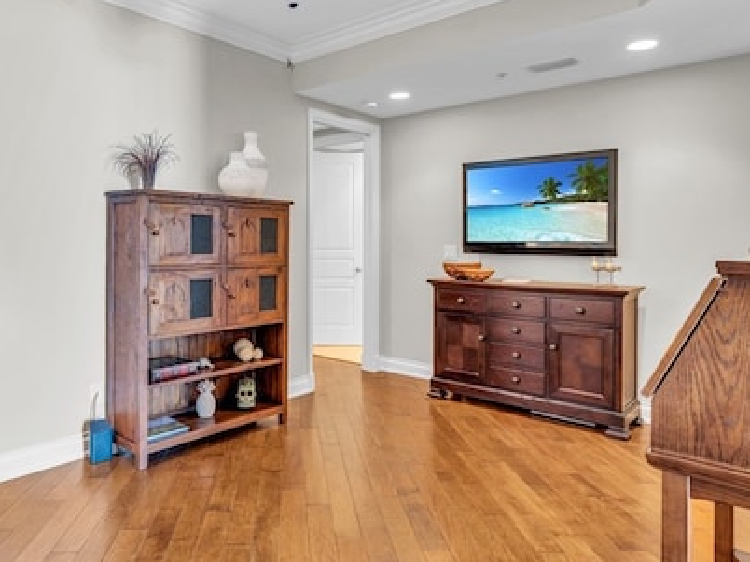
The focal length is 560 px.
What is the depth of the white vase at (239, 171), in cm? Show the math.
Edges: (217, 176), (267, 176)
True span ≈ 32.4 cm
Apparent span = 267 − 217 = 50 px
Depth = focal length × true span / apparent span = 560 × 32.4 / 50 = 362.9 cm
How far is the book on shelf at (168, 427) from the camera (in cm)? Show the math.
Edges: (148, 437), (188, 426)
True span ≈ 24.4 cm
Apparent span = √((188 − 148)² + (437 − 426)²) = 41 px
Depth = focal length × true span / apparent span = 560 × 24.4 / 41 = 333.3 cm
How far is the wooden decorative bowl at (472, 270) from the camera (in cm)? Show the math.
Edges: (443, 270), (494, 271)
True span ≈ 38.4 cm
Apparent span = √((494 − 443)² + (271 − 270)²) = 51 px
Depth = focal length × true span / apparent span = 560 × 38.4 / 51 = 421.6 cm
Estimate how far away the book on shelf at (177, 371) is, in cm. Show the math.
Edges: (149, 372), (211, 360)
True span ≈ 37.2 cm
Apparent span = √((211 − 149)² + (372 − 360)²) = 63 px
Depth = focal length × true span / apparent span = 560 × 37.2 / 63 = 330.7 cm
